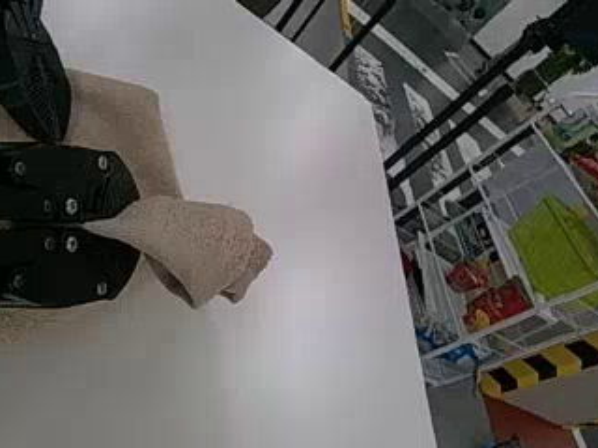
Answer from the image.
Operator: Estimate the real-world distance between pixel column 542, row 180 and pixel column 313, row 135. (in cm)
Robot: Straight-line distance, pixel column 542, row 180 to pixel column 313, row 135: 156.4 centimetres.
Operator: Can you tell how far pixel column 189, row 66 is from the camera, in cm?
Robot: The camera sees pixel column 189, row 66 at a depth of 53.1 centimetres.
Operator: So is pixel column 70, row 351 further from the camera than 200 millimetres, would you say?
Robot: yep
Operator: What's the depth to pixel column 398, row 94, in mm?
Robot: The camera is separated from pixel column 398, row 94 by 4199 millimetres.
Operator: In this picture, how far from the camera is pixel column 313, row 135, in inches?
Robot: The distance from the camera to pixel column 313, row 135 is 25.3 inches.
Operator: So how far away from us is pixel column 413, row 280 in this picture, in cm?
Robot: Measured from the camera, pixel column 413, row 280 is 205.3 centimetres away.
